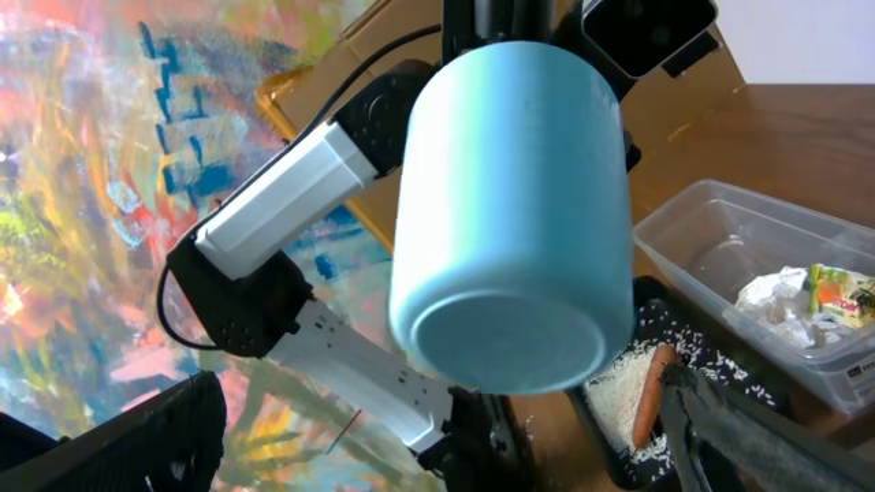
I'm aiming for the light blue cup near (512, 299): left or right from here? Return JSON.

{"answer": "right"}

